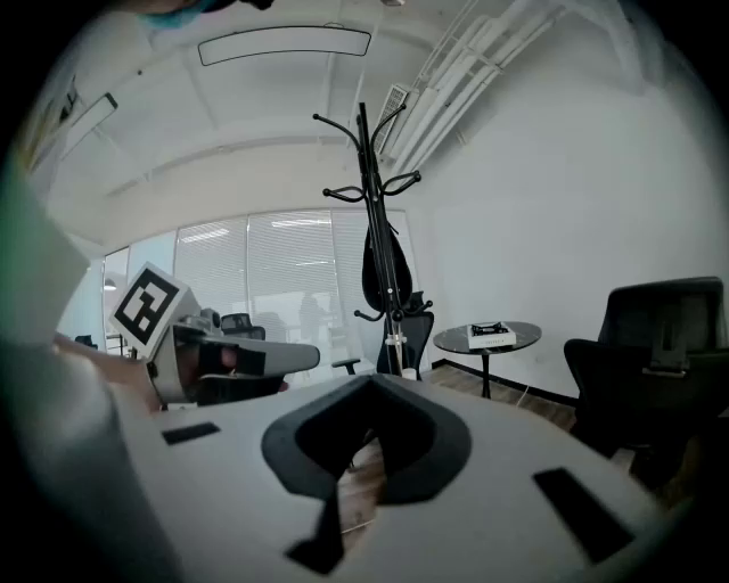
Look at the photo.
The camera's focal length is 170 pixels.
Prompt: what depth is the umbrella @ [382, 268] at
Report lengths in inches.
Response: roughly 16.7in

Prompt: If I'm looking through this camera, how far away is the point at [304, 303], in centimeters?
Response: roughly 191.5cm

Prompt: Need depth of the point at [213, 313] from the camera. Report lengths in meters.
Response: roughly 0.146m

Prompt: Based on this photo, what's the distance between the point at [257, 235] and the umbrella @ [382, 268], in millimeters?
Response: roughly 2044mm

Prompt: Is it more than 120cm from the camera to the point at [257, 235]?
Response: yep

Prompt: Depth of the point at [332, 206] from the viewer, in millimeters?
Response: roughly 2082mm

